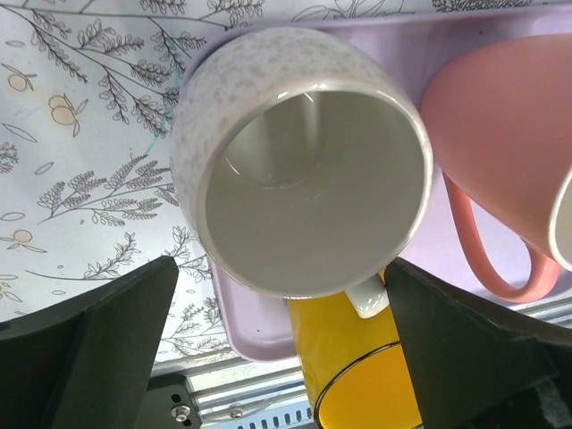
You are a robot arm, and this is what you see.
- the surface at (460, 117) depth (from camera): 0.15m.
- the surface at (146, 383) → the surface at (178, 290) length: 0.11m.
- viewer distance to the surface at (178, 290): 0.22m.
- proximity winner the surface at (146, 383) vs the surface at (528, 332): The surface at (528, 332).
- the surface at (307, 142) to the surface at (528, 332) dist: 0.13m.
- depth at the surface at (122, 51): 0.15m.
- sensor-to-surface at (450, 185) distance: 0.19m.
